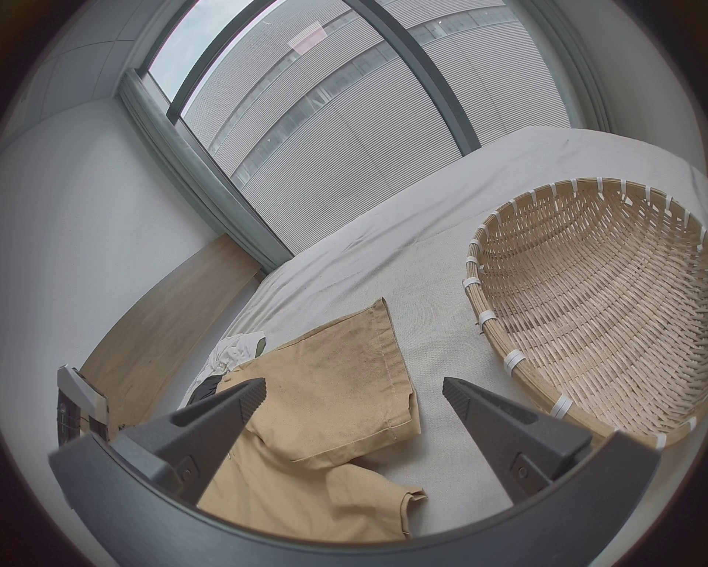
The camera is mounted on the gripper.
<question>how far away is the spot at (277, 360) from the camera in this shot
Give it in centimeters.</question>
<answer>38.9cm.</answer>
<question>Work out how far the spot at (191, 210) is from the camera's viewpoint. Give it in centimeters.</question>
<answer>112.9cm.</answer>
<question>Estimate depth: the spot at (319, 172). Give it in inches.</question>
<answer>42.5in.</answer>
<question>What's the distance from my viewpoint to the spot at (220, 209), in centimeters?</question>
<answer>111.1cm.</answer>
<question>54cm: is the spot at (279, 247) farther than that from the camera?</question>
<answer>Yes.</answer>
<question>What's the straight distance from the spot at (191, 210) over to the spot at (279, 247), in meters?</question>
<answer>0.782m.</answer>
